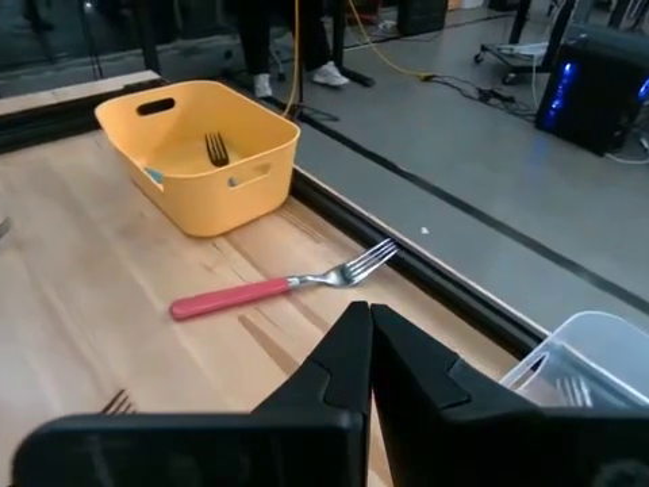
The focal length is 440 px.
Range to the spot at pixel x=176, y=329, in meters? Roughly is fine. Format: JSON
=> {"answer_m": 0.34}
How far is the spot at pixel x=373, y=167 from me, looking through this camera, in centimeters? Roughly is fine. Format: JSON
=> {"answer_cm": 229}
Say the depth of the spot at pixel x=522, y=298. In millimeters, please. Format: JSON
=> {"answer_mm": 1576}
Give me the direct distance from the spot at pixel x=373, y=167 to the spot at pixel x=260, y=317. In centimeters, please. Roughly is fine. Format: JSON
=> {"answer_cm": 202}
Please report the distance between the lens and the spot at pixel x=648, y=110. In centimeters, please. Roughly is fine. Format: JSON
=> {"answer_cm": 246}
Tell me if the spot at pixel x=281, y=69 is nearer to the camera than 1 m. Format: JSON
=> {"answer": false}
